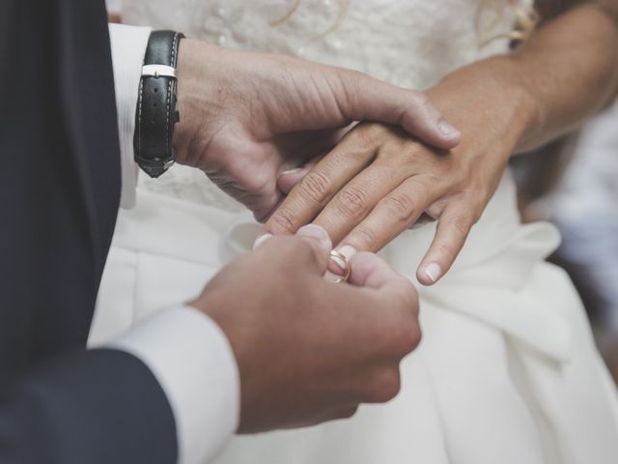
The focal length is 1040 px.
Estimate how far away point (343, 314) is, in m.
0.39
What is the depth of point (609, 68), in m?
0.65
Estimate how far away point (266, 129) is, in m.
0.52
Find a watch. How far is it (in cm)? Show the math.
Location: (156, 104)
Opposite edges: (151, 176), (162, 31)
Size in the image = sqrt((162 - 151)**2 + (176 - 31)**2) = 145 px
Actual size ~ 7.0 cm
Distance = focal length * actual size / size in the image = 1040 * 7.0 / 145 = 50.2 cm
